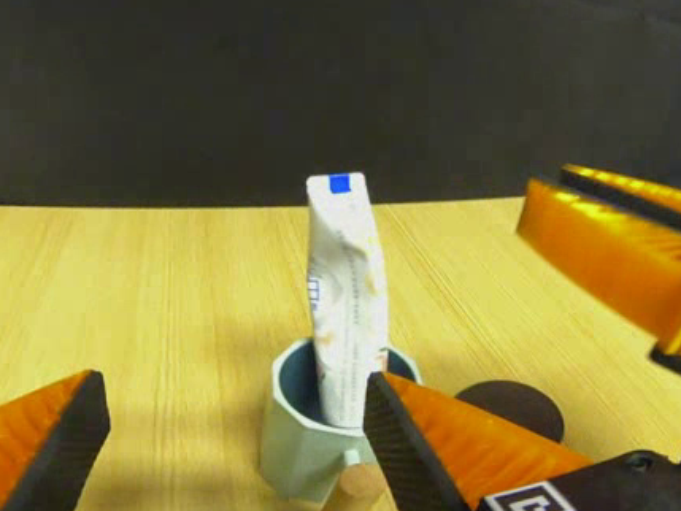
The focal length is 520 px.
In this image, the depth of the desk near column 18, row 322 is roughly 15 inches.
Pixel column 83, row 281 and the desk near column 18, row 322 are 3 inches apart.
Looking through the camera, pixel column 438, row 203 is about 27 inches away.
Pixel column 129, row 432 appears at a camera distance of 12 inches.
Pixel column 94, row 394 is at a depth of 5 inches.
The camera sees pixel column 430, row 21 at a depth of 19 inches.
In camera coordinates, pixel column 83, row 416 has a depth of 5 inches.
